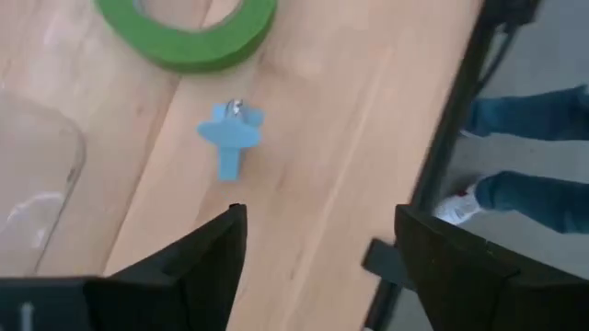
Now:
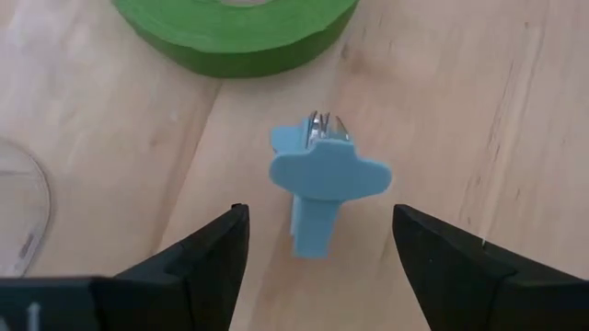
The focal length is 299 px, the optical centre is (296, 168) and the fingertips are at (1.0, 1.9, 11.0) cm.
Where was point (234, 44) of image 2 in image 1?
[185, 57]
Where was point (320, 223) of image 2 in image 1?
[231, 163]
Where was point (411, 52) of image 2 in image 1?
[305, 59]
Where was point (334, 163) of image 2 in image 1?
[232, 129]
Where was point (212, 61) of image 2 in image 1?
[173, 65]
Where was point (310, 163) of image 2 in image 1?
[220, 129]
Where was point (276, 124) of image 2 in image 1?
[216, 103]
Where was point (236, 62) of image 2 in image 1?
[188, 67]
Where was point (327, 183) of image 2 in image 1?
[229, 140]
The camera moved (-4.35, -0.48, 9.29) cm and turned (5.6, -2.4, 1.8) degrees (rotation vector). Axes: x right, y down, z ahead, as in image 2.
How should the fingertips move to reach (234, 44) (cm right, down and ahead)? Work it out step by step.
Match in image 1: (185, 57)
Lens distortion: small
With the camera's turn undone = (185, 57) rotated by (-5.6, 2.4, -1.8) degrees = (199, 94)
Shift in y = 94 - 44 = 50 px
Pixels from centre = 94 - 168 = -74 px
Depth = (focal length * move down - pixels from centre * move ahead) / shift = (299 * (-0.48) - (-74) * 9.29) / 50 = (-143.52 - (-687.46)) / 50 = 543.94 / 50 = 10.9 cm
Right of the camera = (x - centre x) * depth / focal length = (234 - 296) * 10.9 / 299 = -2.3 cm
Down from the camera = (y - centre y) * depth / focal length = (44 - 168) * 10.9 / 299 = -4.5 cm
Offset = (right, down, depth) - fingertips = (-2.3, -4.5, 10.9) - (1.0, 1.9, 11.0) = (-3.3, -6.4, -0.1) cm
Between the fingers? no
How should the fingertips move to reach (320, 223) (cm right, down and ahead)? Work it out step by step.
Match in image 1: (231, 163)
Lens distortion: small
With the camera's turn undone = (231, 163) rotated by (-5.6, 2.4, -1.8) degrees = (244, 194)
Shift in x = 244 - 320 = -76 px
Pixels from centre = 244 - 296 = -52 px
Depth = (focal length * move right - pixels from centre * move ahead) / shift = (299 * (-4.35) - (-52) * 9.29) / (-76) = (-1300.65 - (-483.08)) / (-76) = -817.57 / (-76) = 10.8 cm
Right of the camera = (x - centre x) * depth / focal length = (320 - 296) * 10.8 / 299 = 0.9 cm
Down from the camera = (y - centre y) * depth / focal length = (223 - 168) * 10.8 / 299 = 2.0 cm
Offset = (right, down, depth) - fingertips = (0.9, 2.0, 10.8) - (1.0, 1.9, 11.0) = (-0.1, 0.1, -0.2) cm
Between the fingers? yes
